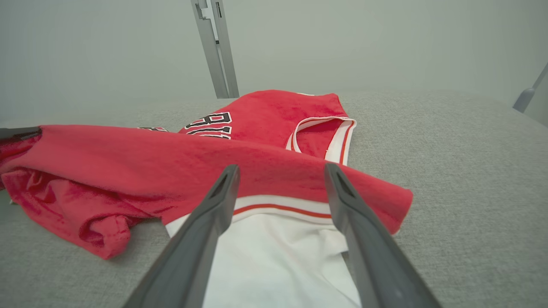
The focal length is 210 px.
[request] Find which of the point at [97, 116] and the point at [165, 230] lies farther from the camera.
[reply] That's the point at [97, 116].
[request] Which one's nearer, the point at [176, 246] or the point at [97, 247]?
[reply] the point at [176, 246]
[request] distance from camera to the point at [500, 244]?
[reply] The camera is 14.3 cm from the point at [500, 244].
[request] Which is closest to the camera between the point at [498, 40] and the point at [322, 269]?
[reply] The point at [322, 269] sits closer.
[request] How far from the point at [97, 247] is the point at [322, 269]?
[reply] I get 16.4 cm.
